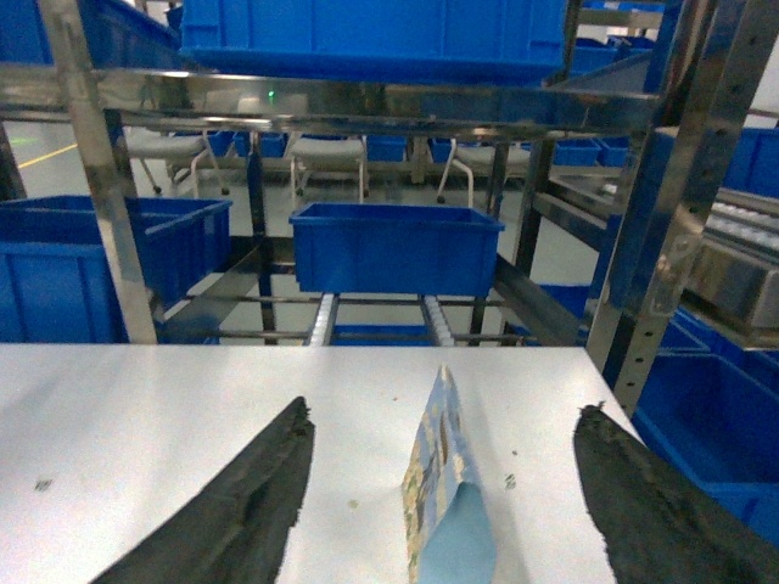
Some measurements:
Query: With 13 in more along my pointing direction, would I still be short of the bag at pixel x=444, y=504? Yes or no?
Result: no
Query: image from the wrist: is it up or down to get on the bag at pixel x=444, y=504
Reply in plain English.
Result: Down, in the camera frame.
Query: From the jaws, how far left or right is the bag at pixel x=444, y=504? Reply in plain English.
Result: Just about 0.7 in right.
